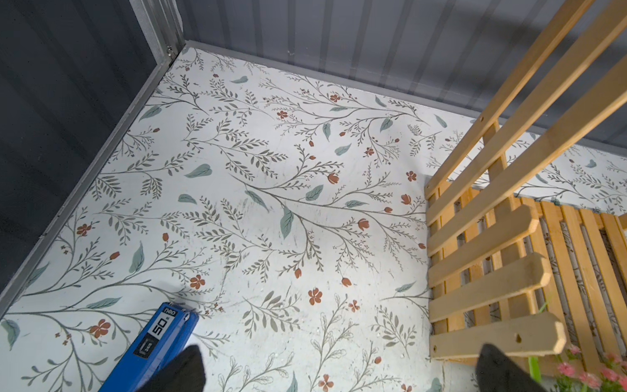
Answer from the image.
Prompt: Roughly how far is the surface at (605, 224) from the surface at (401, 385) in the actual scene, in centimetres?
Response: Around 37.5 centimetres.

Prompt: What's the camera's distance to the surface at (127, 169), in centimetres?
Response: Its depth is about 36.8 centimetres.

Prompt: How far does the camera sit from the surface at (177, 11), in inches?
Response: I'd say 19.0 inches.

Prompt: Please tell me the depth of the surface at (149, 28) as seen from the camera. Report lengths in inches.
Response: That's 18.7 inches.

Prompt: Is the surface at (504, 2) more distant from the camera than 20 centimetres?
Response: Yes.

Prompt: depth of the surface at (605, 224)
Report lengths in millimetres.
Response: Roughly 366 millimetres.

